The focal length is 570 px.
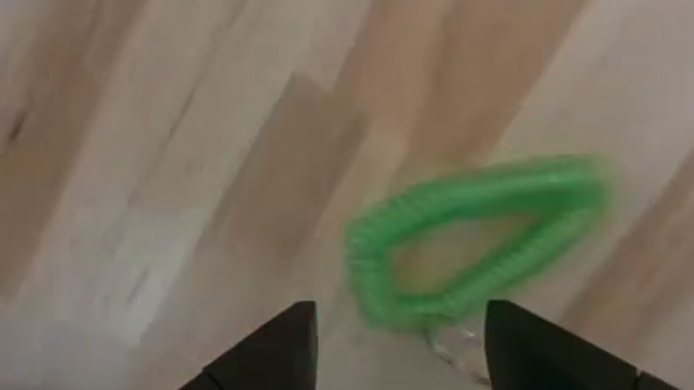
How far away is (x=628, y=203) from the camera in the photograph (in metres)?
0.12

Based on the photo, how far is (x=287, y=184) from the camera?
108 mm

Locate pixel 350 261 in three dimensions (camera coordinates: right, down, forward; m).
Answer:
(0.001, 0.013, 0.112)

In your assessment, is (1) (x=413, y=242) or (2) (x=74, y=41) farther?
(1) (x=413, y=242)

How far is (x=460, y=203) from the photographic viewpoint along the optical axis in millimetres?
109

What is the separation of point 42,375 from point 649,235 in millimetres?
135

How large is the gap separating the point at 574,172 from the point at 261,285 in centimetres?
6.7

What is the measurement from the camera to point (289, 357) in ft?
0.26

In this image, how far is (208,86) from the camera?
0.321ft

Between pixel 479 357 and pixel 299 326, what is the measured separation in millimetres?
61

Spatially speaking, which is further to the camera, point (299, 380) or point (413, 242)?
point (413, 242)

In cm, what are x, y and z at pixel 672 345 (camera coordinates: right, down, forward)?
(8.5, 3.9, 14.4)

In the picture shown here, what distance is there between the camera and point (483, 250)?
118 mm

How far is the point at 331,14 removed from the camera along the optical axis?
9.7cm

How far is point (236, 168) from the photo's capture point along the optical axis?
0.10 metres

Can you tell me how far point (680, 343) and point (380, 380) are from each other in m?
0.08

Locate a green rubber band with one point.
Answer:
(472,243)
